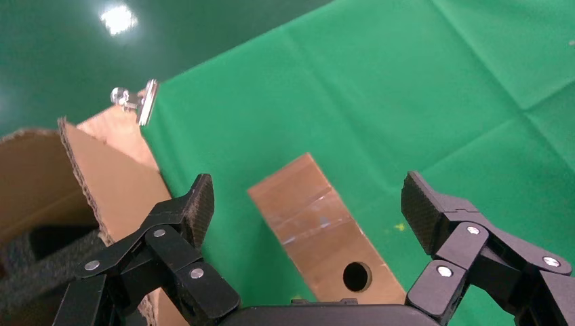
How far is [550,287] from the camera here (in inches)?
3.16

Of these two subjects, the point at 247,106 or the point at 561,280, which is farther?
the point at 247,106

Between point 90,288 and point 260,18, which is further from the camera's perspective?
point 260,18

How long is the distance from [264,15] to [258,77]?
12.8cm

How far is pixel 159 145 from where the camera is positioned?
0.471 meters

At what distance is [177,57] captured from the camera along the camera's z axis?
1.679 feet

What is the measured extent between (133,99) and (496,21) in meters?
0.652

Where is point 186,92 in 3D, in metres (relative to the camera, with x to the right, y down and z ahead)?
(-0.169, -0.123, 0.489)

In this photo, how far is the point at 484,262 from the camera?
0.329 ft

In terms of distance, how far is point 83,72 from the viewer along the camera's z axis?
1.640 ft

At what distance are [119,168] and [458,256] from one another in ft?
1.116

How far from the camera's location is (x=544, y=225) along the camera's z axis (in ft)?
1.549

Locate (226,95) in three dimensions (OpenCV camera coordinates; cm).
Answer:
(-10.2, -11.9, 49.2)

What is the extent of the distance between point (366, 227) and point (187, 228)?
1.269ft

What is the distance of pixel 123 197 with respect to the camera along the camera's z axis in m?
0.298

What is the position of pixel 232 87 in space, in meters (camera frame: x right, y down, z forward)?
(-0.093, -0.133, 0.496)

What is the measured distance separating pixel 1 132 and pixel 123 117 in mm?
197

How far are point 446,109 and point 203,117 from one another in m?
0.408

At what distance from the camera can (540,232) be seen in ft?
1.540

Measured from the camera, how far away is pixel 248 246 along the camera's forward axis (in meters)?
0.444

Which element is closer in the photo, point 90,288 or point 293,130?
point 90,288
